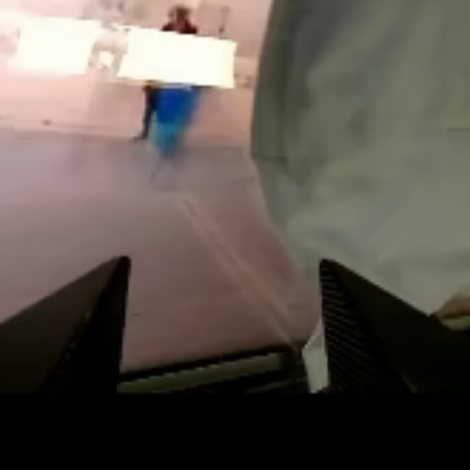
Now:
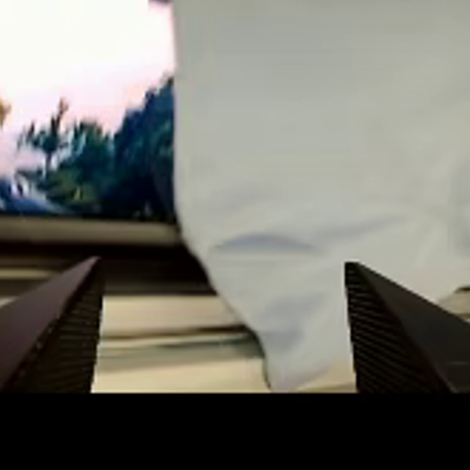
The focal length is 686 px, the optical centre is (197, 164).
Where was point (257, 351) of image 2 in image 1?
out of view
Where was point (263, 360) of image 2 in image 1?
out of view
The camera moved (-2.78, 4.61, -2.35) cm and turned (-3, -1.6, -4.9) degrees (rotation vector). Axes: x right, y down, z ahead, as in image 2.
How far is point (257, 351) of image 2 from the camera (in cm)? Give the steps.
In image 1: out of view, so can't triangulate
Estimated depth ≈ 38.4 cm
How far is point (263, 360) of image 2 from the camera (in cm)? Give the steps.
In image 1: out of view, so can't triangulate
Estimated depth ≈ 38.9 cm
